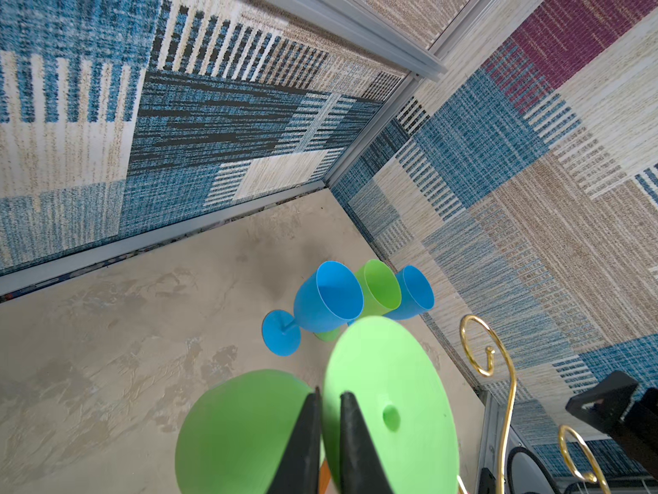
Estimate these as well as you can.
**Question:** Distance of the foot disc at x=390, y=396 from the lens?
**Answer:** 11.9 centimetres

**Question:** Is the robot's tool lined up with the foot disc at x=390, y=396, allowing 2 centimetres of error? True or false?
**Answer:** False

